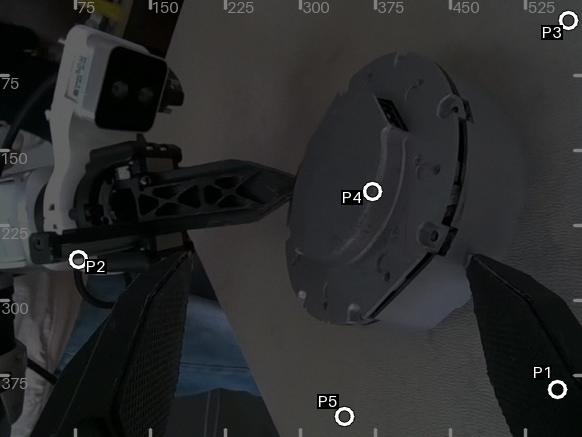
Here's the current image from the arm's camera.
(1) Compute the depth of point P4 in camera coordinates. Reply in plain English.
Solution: I'd estimate 5.0 inches.
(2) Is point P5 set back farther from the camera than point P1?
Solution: yep
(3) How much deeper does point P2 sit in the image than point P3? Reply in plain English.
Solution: Point P2 is 2.3 inches farther back.
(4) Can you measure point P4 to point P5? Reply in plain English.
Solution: I'd say 4.2 inches.
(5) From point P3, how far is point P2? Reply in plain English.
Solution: I'd say 8.1 inches.
